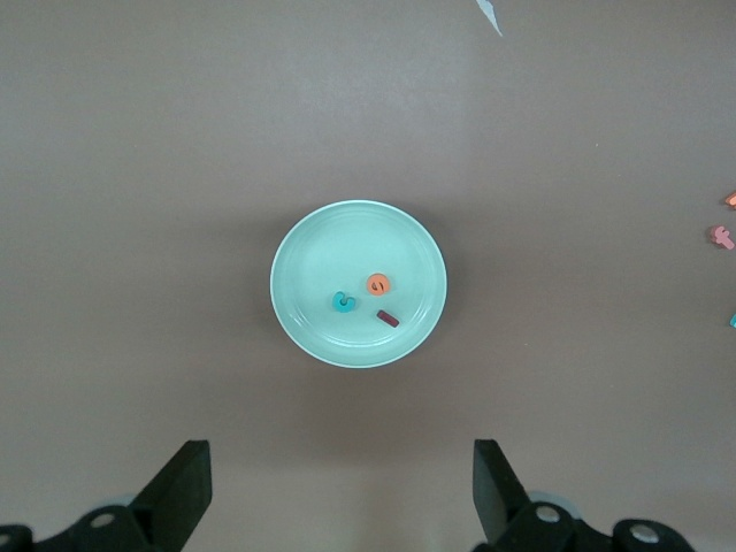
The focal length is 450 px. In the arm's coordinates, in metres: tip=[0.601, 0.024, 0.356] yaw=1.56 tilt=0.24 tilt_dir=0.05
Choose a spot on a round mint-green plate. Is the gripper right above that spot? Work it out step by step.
Round mint-green plate: at (346, 242)
Going straight down, the gripper lands at: (356, 235)
Offset right in the image ≈ -0.012 m
Offset up in the image ≈ -0.007 m
Image right, in the arm's axes = (cos(yaw), sin(yaw)) = (cos(1.56), sin(1.56)) = (0.011, 1.000)
Image up, in the arm's axes = (-sin(yaw), cos(yaw)) = (-1.000, 0.011)
Move = offset right * image right + offset up * image up = -0.012 * (0.011, 1.000) + (-0.007) * (-1.000, 0.011) = (0.007, -0.012) m
New position = tip + move = (0.601, 0.024) + (0.007, -0.012) = (0.608, 0.012) m
Distance to move = sqrt(0.007^2 + (-0.012)^2) = 0.014 m
Lined up (within 0.02 m)? 0.014 < 0.02, so yes
